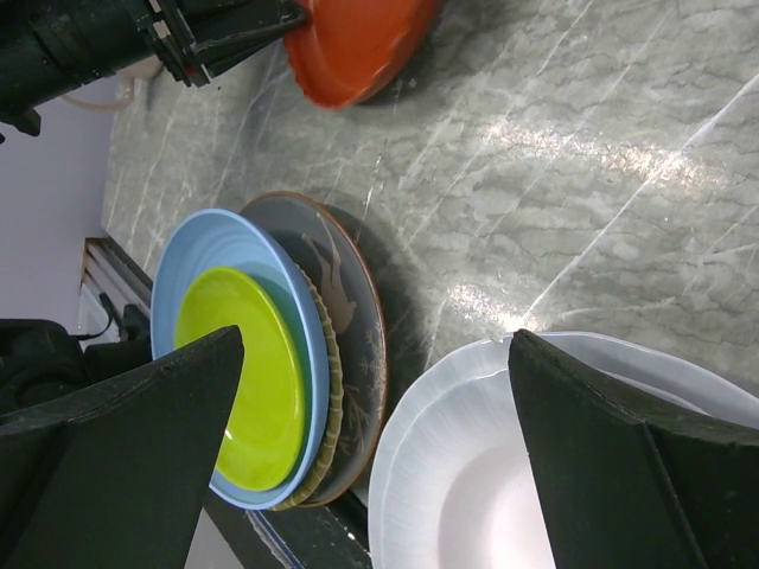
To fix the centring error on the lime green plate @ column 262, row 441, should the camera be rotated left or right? left
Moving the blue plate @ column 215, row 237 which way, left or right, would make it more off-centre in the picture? left
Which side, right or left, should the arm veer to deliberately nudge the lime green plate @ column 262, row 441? left
